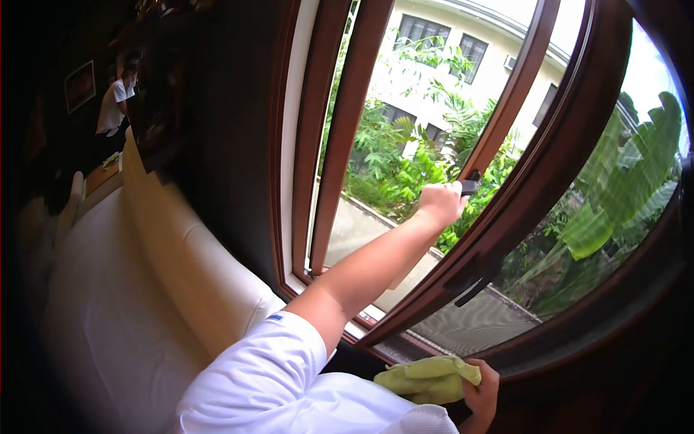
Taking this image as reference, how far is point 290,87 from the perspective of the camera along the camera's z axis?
12.84 inches

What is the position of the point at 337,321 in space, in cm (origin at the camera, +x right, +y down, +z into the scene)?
(-2.7, 14.4, 25.5)

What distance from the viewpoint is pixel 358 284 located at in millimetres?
280

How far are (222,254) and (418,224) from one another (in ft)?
1.502

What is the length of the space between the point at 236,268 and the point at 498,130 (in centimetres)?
66.1

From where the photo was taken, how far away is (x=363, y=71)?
331 millimetres

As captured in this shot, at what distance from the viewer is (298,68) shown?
31.9 centimetres

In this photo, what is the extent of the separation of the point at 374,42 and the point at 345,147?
21.4 centimetres

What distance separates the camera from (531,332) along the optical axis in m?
0.366

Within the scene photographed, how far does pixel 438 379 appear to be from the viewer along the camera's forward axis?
312 mm

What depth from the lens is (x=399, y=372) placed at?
0.432 m

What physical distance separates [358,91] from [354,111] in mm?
40

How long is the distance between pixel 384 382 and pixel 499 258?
0.420 metres

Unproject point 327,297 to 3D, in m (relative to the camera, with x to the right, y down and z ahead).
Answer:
(-0.039, 0.113, 0.264)

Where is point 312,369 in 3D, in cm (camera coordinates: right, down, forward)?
(-5.0, 17.6, 19.2)

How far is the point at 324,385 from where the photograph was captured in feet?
0.680

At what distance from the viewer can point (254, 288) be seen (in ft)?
1.474
